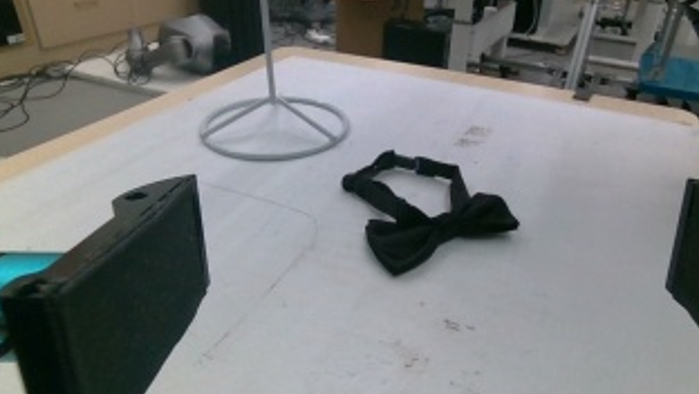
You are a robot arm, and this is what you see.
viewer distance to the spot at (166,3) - 305.2 cm
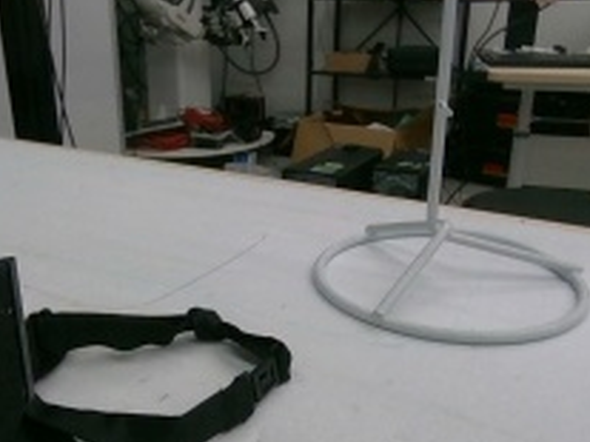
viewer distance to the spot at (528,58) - 157.1 cm
